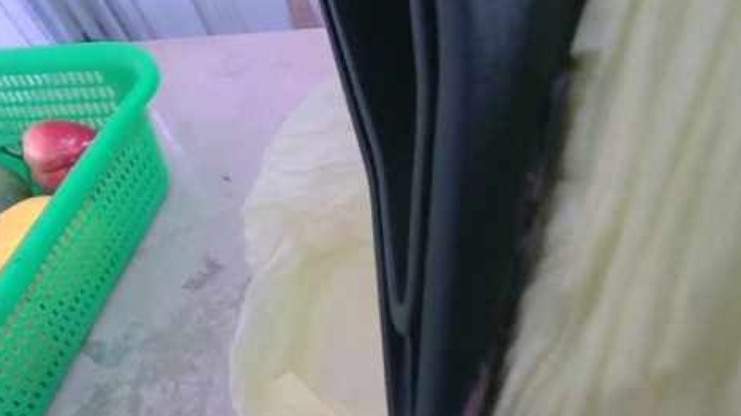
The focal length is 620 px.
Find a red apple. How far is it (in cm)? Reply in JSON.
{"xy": [54, 144], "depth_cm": 45.8}
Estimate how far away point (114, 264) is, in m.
0.426
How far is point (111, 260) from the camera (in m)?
0.422
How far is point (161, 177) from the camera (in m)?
0.476
